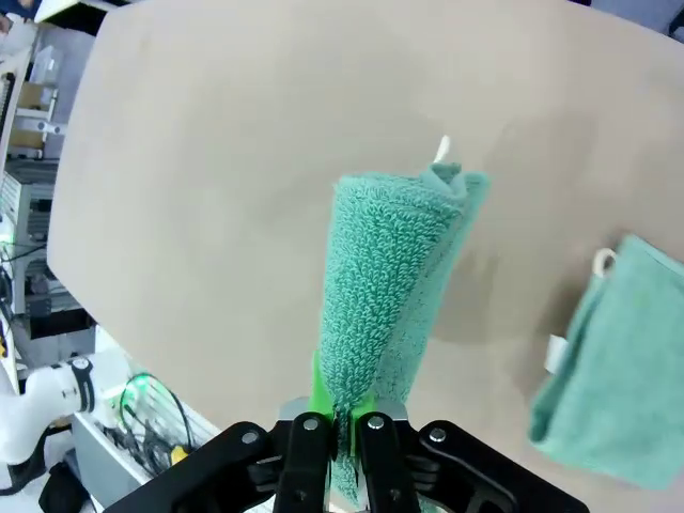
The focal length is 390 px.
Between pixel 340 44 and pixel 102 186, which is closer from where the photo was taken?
pixel 340 44

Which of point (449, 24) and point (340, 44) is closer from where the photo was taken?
point (449, 24)

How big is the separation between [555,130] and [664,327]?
0.19m

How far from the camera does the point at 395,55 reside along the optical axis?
0.34 m

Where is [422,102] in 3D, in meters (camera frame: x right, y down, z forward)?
(0.073, -0.150, 0.331)

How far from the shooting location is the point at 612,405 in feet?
0.77

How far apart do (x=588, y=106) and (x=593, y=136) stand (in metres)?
0.03

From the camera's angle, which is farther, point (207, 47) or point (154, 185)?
point (154, 185)

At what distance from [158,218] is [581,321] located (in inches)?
20.44

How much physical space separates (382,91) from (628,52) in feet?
0.80

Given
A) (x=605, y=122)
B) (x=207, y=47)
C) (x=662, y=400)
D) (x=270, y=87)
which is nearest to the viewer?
(x=662, y=400)

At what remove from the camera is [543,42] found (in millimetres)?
275

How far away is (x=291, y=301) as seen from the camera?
408 millimetres

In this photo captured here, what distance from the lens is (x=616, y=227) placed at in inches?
10.36

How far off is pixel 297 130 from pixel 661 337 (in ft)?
1.30

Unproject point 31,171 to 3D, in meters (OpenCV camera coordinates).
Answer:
(-1.477, -0.444, 1.367)

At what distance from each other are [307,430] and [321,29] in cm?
41.2

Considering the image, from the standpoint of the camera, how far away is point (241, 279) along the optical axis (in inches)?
17.22

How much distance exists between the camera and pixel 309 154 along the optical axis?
387 mm

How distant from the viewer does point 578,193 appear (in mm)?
276

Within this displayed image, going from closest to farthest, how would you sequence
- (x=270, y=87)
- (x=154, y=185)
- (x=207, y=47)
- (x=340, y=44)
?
(x=340, y=44) < (x=270, y=87) < (x=207, y=47) < (x=154, y=185)

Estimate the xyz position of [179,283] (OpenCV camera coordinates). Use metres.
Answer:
(-0.221, 0.025, 0.490)

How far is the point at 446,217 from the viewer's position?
0.11m
